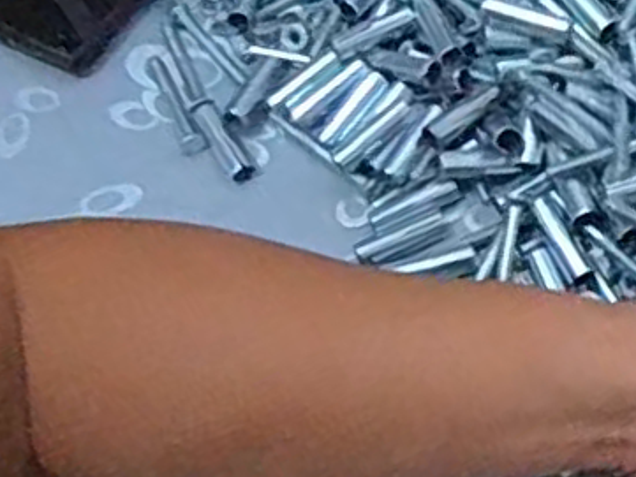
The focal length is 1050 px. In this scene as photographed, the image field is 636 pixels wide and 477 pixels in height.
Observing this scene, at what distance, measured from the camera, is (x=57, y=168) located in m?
0.484

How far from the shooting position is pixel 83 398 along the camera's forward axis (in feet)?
1.113

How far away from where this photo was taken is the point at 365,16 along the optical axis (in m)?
0.465

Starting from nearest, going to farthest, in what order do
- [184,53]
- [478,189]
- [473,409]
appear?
[473,409] → [478,189] → [184,53]

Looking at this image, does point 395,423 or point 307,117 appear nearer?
point 395,423

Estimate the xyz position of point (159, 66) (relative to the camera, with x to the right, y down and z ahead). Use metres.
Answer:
(-0.072, -0.080, 0.492)

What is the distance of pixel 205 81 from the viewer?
48.7 cm

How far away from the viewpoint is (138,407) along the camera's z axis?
1.110 feet

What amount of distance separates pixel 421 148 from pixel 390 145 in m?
0.014

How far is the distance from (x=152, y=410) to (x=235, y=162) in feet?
0.496

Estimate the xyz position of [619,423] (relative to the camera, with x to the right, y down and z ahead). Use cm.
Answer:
(9.2, 5.6, 31.7)

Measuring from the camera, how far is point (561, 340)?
32.0cm

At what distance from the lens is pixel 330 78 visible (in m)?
0.465

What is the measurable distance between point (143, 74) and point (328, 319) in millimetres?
195

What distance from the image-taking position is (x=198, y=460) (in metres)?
0.344

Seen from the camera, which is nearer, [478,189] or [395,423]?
[395,423]

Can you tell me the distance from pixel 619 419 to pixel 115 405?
15.4 cm

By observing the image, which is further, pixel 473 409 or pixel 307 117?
pixel 307 117

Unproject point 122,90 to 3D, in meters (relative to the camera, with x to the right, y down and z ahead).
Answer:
(-0.088, -0.068, 0.490)

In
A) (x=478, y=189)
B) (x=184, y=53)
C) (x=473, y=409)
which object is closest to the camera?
(x=473, y=409)

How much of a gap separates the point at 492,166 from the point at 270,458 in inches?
6.40

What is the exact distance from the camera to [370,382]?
1.092 ft

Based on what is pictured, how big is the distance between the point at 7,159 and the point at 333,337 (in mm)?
214
